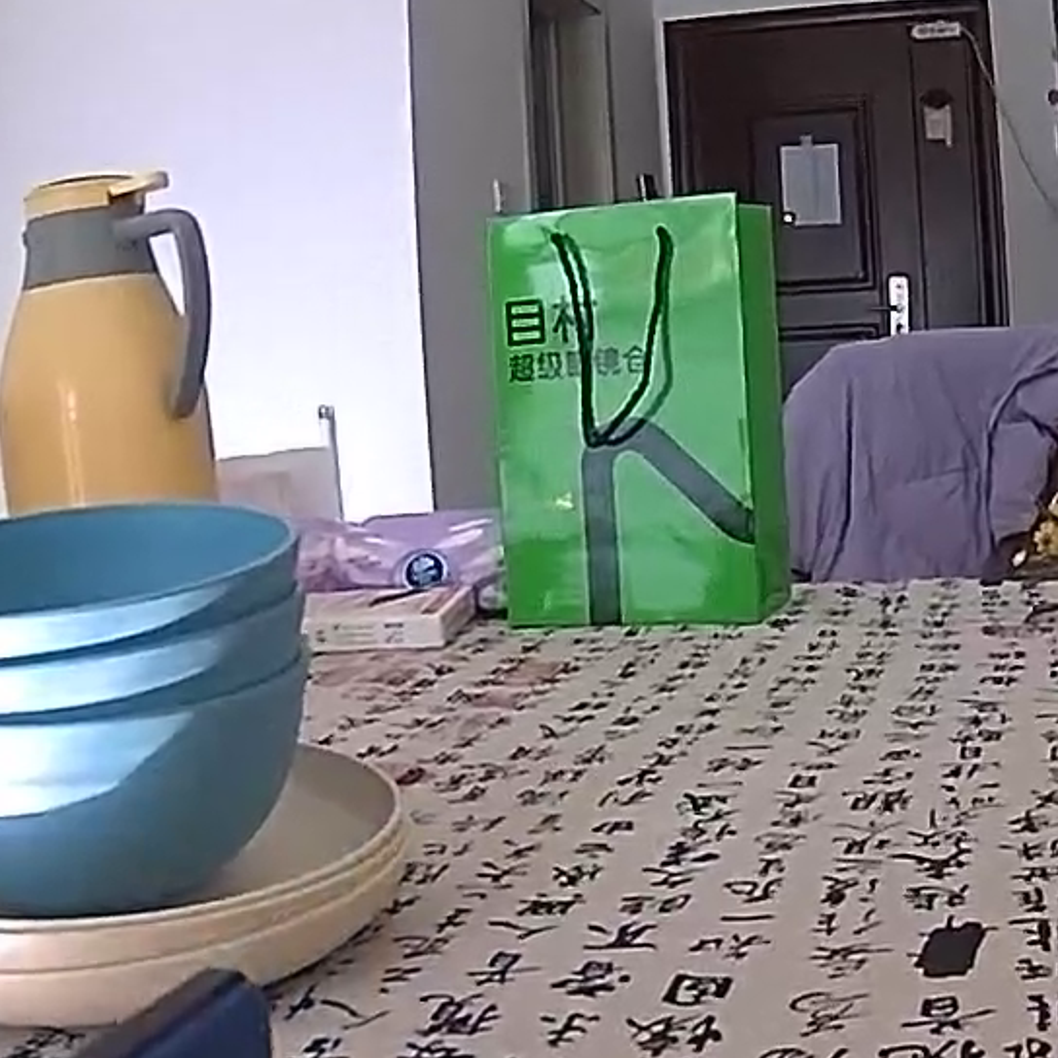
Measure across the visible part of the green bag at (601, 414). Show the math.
Physical size ≈ 18.5 cm
Edges: (497, 420), (780, 406)
Apparent size = √((780 − 497)² + (420 − 406)²) = 283 px
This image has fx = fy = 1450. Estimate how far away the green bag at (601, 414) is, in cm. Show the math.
Depth = focal length × physical size / apparent size = 1450 × 18.5 / 283 = 94.8 cm
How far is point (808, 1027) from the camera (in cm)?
37.0
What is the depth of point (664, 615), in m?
0.931
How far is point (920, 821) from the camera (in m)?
0.528
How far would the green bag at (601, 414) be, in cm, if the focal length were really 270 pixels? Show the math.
Depth = focal length × physical size / apparent size = 270 × 18.5 / 283 = 17.7 cm
